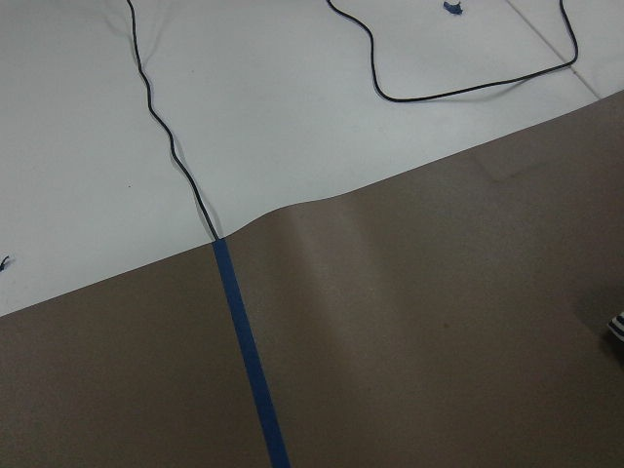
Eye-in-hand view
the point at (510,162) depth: 33 centimetres
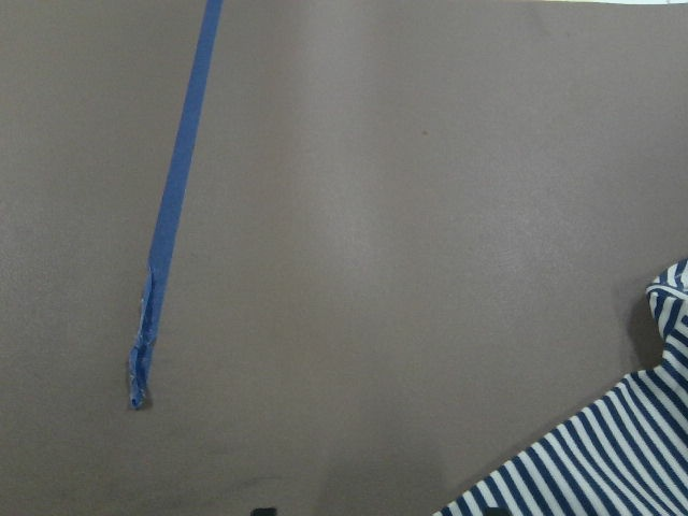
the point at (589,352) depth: 20 centimetres
